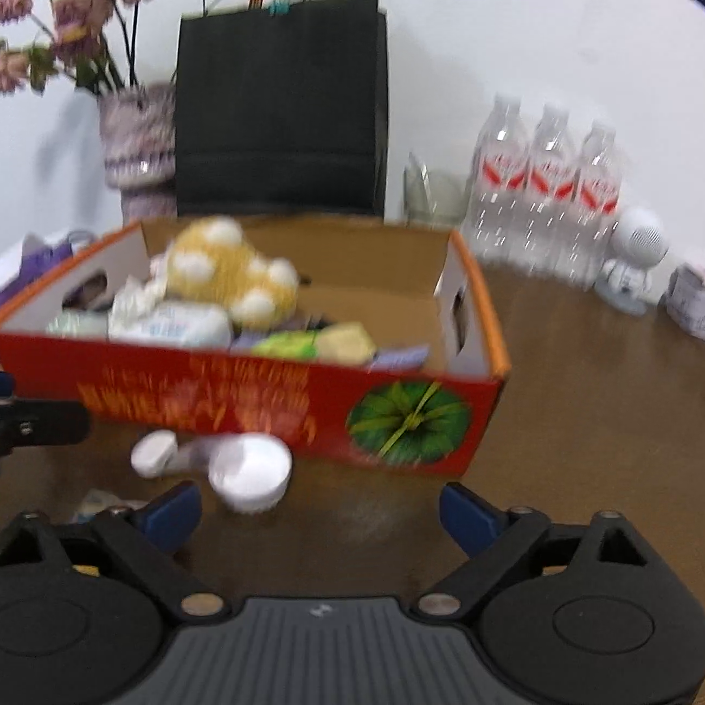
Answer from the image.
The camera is 17.1 cm above the tabletop.
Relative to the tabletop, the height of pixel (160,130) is 16.7 cm.
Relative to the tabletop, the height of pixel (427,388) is 6.3 cm.
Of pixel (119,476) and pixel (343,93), pixel (343,93) is higher.
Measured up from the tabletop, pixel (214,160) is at 11.8 cm.
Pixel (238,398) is 4.2 cm above the tabletop.
